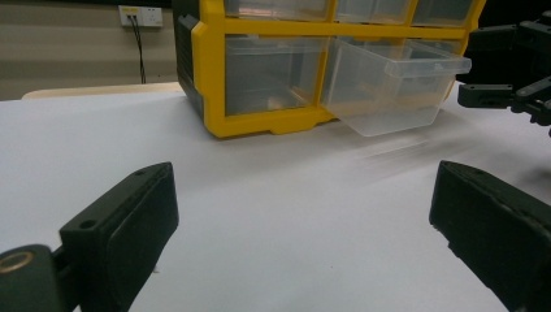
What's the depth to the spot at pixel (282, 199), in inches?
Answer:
roughly 9.2 in
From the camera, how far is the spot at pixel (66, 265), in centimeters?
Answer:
roughly 5.6 cm
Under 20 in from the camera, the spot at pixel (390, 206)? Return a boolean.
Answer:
true
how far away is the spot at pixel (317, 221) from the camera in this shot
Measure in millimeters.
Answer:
roughly 215 mm
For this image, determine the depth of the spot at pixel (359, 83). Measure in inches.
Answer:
roughly 11.2 in
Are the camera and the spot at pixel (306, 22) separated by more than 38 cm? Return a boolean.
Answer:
false
